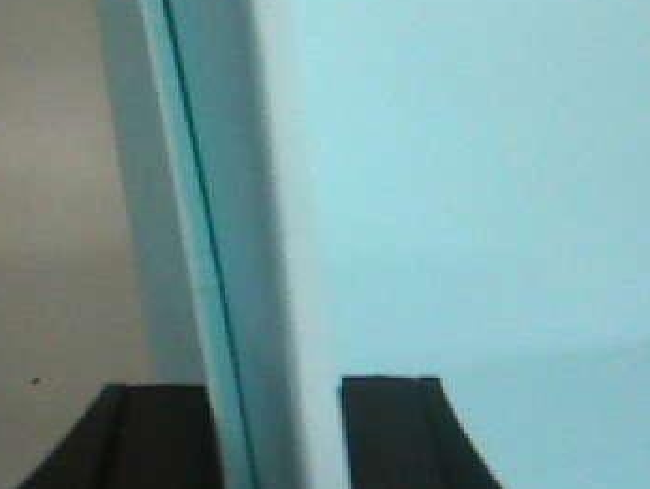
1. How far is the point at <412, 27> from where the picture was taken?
About 19.8 cm
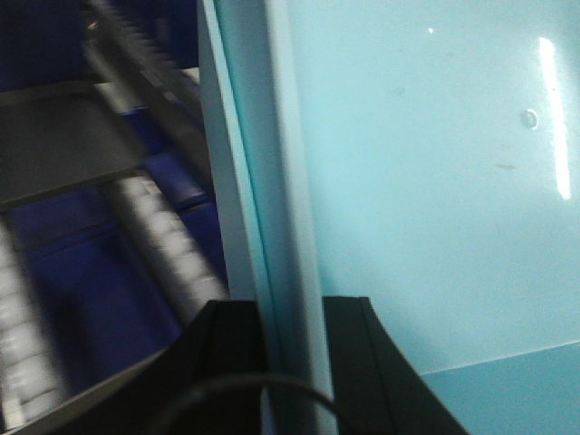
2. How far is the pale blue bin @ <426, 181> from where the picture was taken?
About 19.0 cm
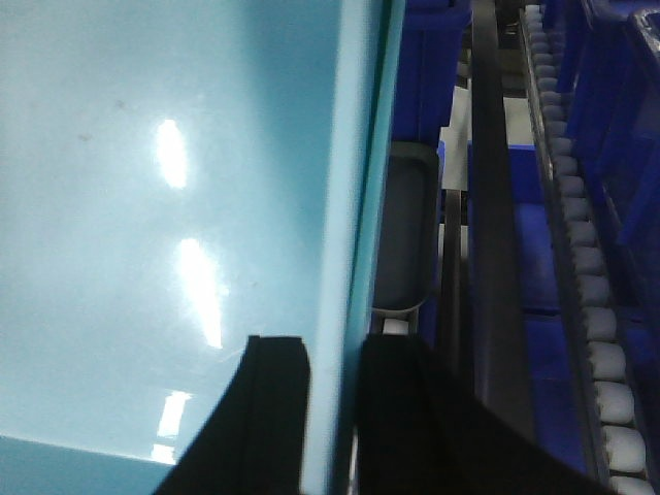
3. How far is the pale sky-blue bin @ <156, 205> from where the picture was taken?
About 19.4 cm
